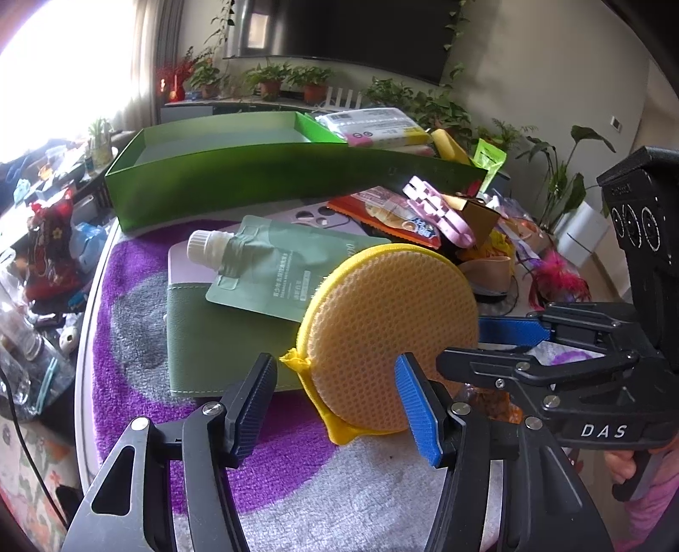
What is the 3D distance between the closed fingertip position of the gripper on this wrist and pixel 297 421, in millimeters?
48

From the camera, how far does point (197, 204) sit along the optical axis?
0.788 ft

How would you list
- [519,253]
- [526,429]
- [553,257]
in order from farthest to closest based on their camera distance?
[519,253] → [553,257] → [526,429]

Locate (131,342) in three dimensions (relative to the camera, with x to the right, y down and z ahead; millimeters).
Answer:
(-146, 37, 140)

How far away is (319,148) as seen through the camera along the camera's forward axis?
0.838 ft

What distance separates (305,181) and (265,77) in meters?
1.65

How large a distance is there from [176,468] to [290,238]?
0.17 m

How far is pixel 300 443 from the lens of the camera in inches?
5.05

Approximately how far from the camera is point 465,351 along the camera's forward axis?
118 millimetres

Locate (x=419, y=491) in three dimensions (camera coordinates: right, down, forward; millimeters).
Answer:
(48, 119, 115)

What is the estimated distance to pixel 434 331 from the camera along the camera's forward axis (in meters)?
0.13

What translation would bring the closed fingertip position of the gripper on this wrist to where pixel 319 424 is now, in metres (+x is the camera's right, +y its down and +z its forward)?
(-0.011, 0.043, 0.008)

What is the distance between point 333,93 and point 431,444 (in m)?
1.83

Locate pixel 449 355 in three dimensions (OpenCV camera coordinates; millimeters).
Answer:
(57, 34, 123)

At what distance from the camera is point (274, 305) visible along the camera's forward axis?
141mm

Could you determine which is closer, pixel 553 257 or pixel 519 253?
pixel 553 257

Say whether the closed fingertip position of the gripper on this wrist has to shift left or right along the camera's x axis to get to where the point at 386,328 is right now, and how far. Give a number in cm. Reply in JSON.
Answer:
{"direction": "right", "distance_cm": 2.4}

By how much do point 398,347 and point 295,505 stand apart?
0.10m

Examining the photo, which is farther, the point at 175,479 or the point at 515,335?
the point at 515,335

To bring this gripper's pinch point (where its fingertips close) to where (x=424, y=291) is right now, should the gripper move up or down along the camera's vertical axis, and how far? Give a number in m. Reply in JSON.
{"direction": "up", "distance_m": 0.034}

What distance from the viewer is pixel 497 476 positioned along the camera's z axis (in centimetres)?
12.0

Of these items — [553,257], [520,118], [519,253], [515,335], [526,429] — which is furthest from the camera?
[520,118]

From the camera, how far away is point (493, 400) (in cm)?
15.5

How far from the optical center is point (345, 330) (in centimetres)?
12.2

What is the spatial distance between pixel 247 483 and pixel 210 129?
45.9 cm

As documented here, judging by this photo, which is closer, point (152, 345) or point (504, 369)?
point (504, 369)

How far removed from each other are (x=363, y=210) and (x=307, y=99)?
5.401 feet
